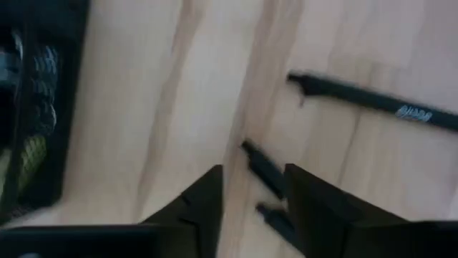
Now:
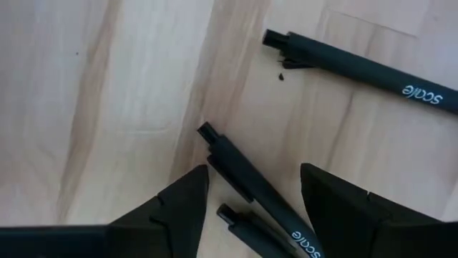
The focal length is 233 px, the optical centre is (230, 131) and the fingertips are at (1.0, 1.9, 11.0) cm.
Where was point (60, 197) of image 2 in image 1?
[137, 197]
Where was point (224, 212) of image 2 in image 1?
[259, 209]
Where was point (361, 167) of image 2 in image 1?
[369, 174]
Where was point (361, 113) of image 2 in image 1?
[367, 130]
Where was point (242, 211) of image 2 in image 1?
[276, 208]
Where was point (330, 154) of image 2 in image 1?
[343, 164]
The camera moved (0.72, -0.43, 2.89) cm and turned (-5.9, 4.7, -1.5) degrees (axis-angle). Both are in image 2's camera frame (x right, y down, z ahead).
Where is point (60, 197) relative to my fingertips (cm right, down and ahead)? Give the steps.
Same point in image 1: (137, 197)
Lens distortion: small
Corrected for the turn = (137, 197) rotated by (5.9, -4.7, 1.5) degrees = (115, 171)
Disparity in x = 115 - 60 = 55 px
Pixels from centre = 115 - 230 = -115 px
Depth = (focal length * move right - pixels from centre * move ahead) / disparity = (233 * 0.72 - (-115) * 2.89) / 55 = (167.76 - (-332.35)) / 55 = 500.11 / 55 = 9.1 cm
Right of the camera: about -6.8 cm
Down from the camera: about 2.6 cm
From the fingertips = (right, down, depth) - fingertips = (-6.8, 2.6, 9.1) - (1.0, 1.9, 11.0) = (-7.8, 0.7, -1.9) cm
Between the fingers? no
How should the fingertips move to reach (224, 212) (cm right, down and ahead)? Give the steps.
Same point in image 1: (259, 209)
Lens distortion: small
Corrected for the turn = (259, 209) rotated by (5.9, -4.7, 1.5) degrees = (238, 183)
Disparity in y = 183 - 212 = -29 px
Pixels from centre = 183 - 131 = 52 px
Depth = (focal length * move down - pixels from centre * move ahead) / disparity = (233 * (-0.43) - 52 * 2.89) / (-29) = (-100.19 - 150.28) / (-29) = -250.47 / (-29) = 8.6 cm
Right of the camera = (x - centre x) * depth / focal length = (224 - 230) * 8.6 / 233 = -0.2 cm
Down from the camera = (y - centre y) * depth / focal length = (212 - 131) * 8.6 / 233 = 3.0 cm
From the fingertips = (right, down, depth) - fingertips = (-0.2, 3.0, 8.6) - (1.0, 1.9, 11.0) = (-1.2, 1.1, -2.4) cm
Between the fingers? maybe
